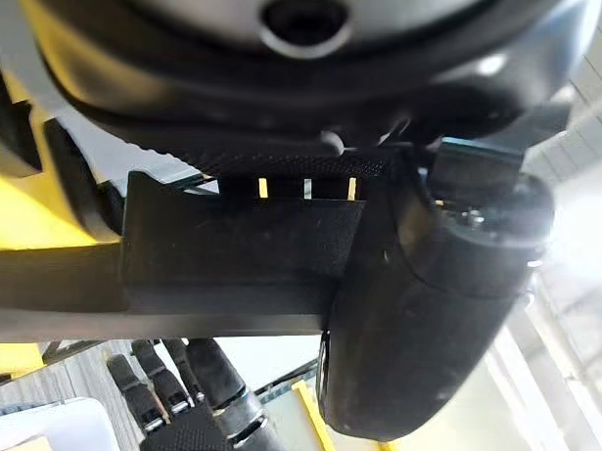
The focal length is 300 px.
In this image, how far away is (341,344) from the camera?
0.078 metres

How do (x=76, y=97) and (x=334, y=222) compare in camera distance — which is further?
(x=334, y=222)

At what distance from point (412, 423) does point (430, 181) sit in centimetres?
7.1

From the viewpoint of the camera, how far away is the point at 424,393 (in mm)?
74

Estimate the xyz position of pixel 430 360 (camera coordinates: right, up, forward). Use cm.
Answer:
(3.1, -3.2, 6.7)

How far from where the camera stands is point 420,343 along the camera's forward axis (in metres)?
0.065

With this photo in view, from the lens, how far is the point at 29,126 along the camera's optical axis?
504 millimetres

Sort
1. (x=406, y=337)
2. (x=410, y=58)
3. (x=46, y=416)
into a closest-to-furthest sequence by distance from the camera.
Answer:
(x=410, y=58) → (x=406, y=337) → (x=46, y=416)

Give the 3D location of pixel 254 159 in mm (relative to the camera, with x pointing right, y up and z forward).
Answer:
(-11, 16, 75)

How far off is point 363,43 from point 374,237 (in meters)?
0.036

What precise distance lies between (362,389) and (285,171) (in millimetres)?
63

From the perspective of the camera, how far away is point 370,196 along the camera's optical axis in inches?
2.66

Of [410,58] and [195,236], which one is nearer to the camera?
[410,58]

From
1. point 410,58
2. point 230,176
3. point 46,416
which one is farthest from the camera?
point 46,416

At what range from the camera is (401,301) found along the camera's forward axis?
61 millimetres

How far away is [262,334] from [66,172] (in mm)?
738

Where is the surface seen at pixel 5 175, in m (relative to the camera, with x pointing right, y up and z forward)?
(-0.417, 0.070, 0.434)

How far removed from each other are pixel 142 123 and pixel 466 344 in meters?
0.080

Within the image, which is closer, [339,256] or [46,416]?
[339,256]

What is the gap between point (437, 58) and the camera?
4.4 cm

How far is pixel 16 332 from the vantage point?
107 millimetres

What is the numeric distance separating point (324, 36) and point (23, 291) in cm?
12.3

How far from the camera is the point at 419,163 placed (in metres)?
0.055
